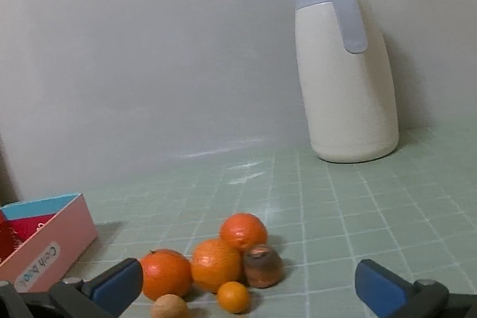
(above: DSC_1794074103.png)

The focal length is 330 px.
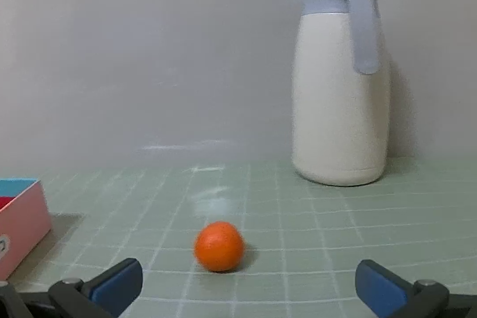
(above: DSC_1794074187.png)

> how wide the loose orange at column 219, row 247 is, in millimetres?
39 mm
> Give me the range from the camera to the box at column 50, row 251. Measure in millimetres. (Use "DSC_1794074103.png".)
274 mm
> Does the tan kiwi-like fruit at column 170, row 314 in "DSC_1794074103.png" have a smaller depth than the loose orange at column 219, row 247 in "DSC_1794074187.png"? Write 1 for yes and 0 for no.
1
